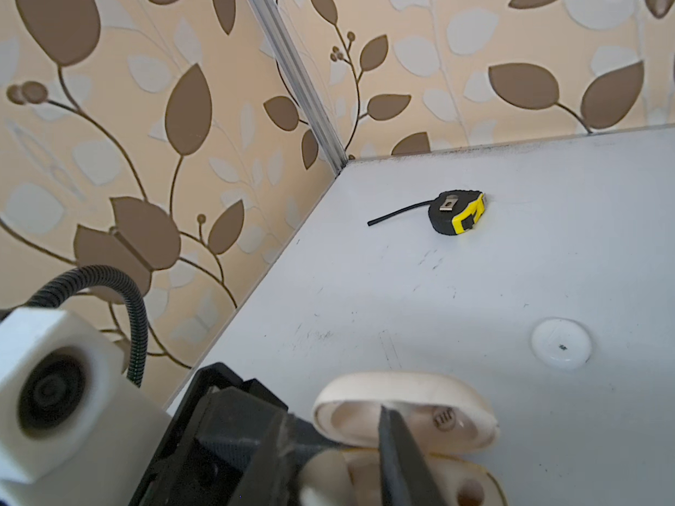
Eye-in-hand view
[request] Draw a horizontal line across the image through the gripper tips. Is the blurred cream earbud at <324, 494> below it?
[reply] Yes.
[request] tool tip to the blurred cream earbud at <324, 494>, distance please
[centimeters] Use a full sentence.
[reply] The blurred cream earbud at <324, 494> is located 1.5 centimeters from the end effector's fingertips.
